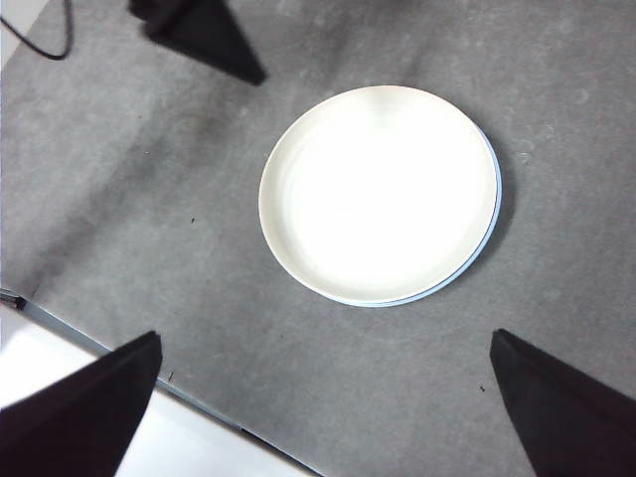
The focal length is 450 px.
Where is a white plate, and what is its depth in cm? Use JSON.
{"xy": [381, 191], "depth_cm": 40.8}
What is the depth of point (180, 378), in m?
0.415
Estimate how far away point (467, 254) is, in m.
0.353
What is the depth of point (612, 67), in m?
0.382
